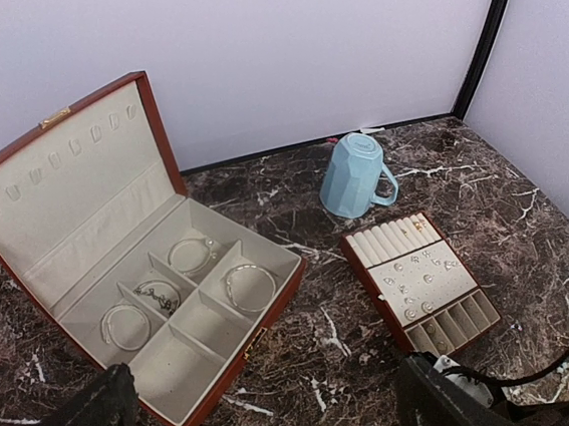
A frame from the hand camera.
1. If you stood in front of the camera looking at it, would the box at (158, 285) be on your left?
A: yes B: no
B
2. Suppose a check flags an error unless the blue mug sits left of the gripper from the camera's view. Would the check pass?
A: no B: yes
A
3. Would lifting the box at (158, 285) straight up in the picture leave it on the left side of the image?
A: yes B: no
A
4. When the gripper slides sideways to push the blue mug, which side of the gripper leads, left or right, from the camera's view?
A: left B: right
B
